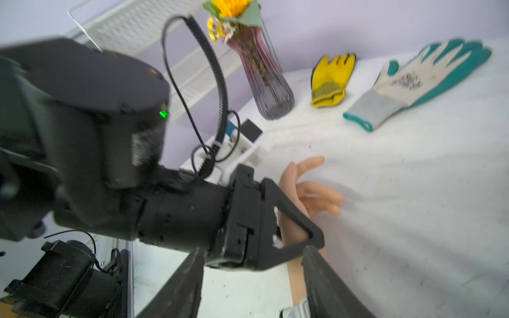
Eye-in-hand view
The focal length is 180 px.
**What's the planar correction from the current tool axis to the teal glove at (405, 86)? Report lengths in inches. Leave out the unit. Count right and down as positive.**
(+10.4, -1.9)

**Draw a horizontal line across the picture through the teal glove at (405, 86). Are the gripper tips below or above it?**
below

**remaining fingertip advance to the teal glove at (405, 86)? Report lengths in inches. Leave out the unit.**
10.4

